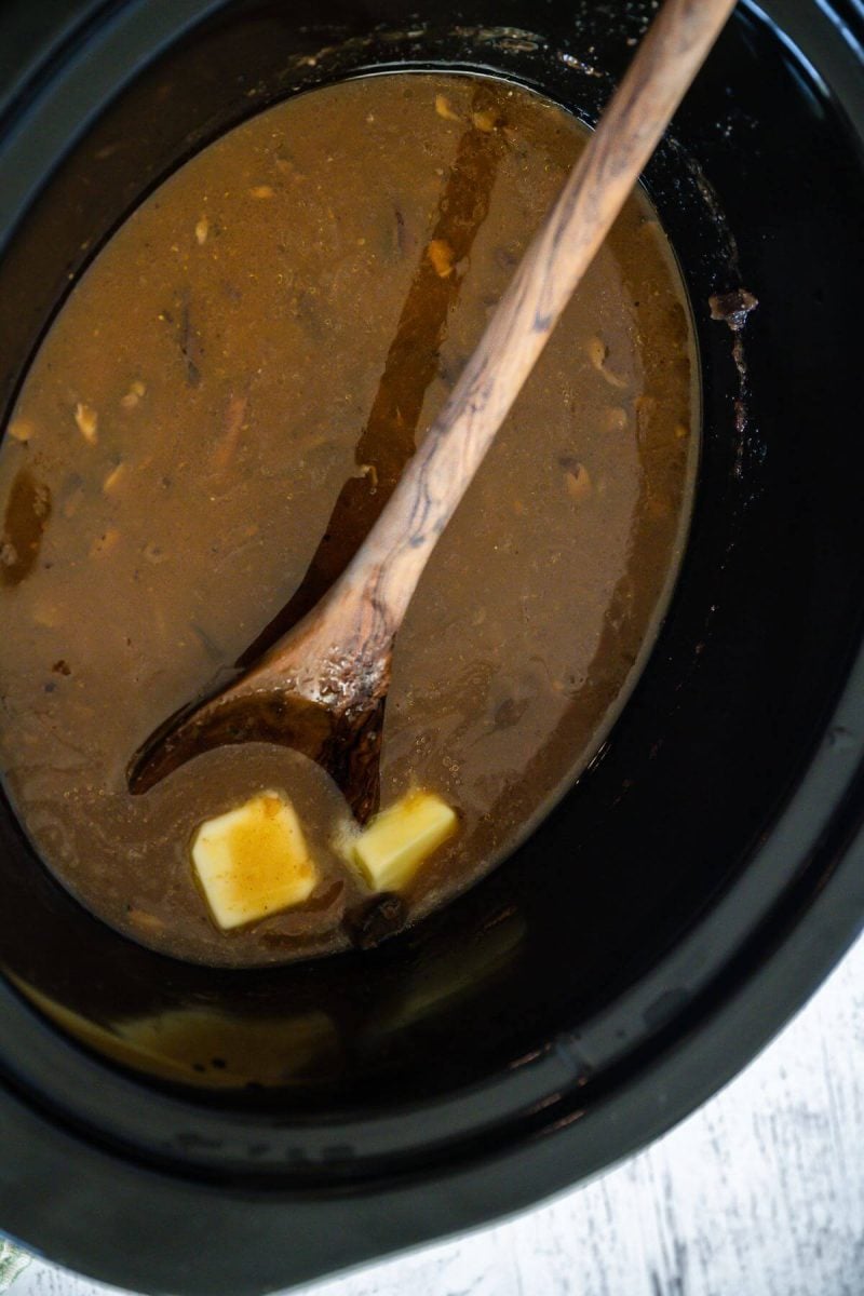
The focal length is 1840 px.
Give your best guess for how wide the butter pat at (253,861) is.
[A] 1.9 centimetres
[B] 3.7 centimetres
[B]
